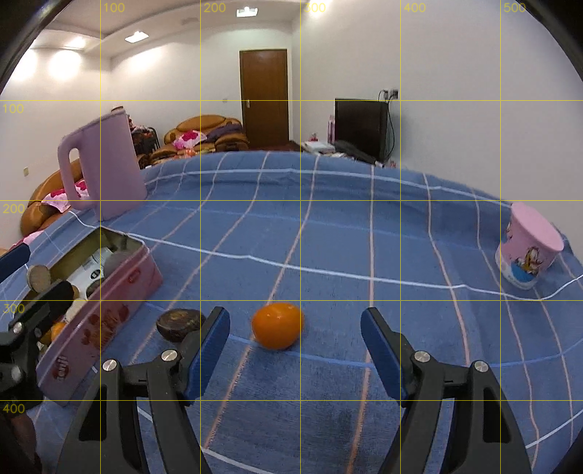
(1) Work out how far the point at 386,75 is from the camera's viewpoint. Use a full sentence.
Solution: The point at 386,75 has a depth from the camera of 1.148 meters.
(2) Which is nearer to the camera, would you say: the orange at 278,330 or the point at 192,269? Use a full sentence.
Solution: Between the point at 192,269 and the orange at 278,330, the nearer to the camera turns out to be the orange at 278,330.
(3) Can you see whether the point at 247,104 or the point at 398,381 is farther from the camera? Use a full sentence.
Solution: From the camera's viewpoint, the farther of the point at 247,104 and the point at 398,381 is the point at 247,104.
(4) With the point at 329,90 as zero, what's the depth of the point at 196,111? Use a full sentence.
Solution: With the point at 329,90 set to zero depth, the point at 196,111 sits at 1.089 meters.
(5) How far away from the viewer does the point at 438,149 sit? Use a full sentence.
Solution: Relative to the camera, the point at 438,149 sits at a depth of 0.974 meters.
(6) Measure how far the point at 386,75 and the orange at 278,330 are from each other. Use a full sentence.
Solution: The Euclidean distance from the point at 386,75 to the orange at 278,330 measures 1.802 meters.
